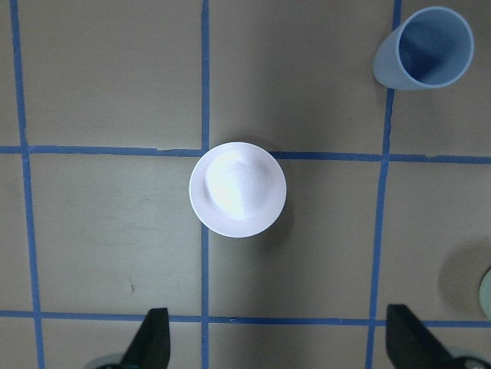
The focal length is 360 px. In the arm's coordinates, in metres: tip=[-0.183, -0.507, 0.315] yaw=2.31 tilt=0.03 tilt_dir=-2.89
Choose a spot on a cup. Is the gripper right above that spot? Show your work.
Cup: pixel (426, 53)
Where the gripper would land: (255, 207)
Gap right in the picture ~ 0.209 m
Gap up in the picture ~ 0.187 m
Picture right, in the arm's axes = (cos(yaw), sin(yaw)) = (cos(2.31), sin(2.31)) = (-0.674, 0.739)
Picture up, in the arm's axes = (-sin(yaw), cos(yaw)) = (-0.739, -0.674)
Move = gap right * picture right + gap up * picture up = 0.209 * (-0.674, 0.739) + 0.187 * (-0.739, -0.674) = (-0.279, 0.028) m
Target = tip + move = (-0.183, -0.507) + (-0.279, 0.028) = (-0.462, -0.479) m
Length of the move = sqrt((-0.279)**2 + 0.028**2) = 0.280 m
Lined up (within 0.02 m)? 0.280 >= 0.02, so no
